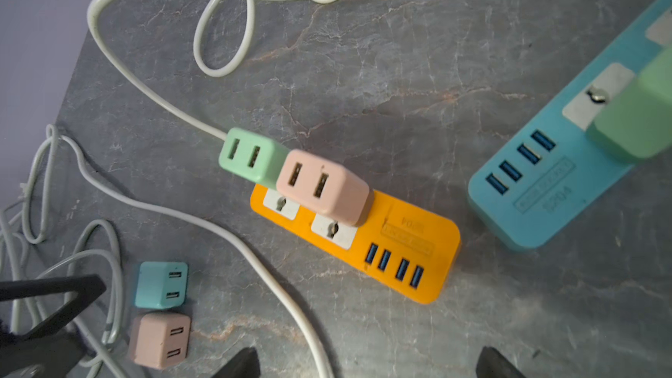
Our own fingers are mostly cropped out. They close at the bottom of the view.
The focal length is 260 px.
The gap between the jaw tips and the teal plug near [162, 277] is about twenty-four centimetres.
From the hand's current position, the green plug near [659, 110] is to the right.
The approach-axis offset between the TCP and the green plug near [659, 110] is three centimetres.
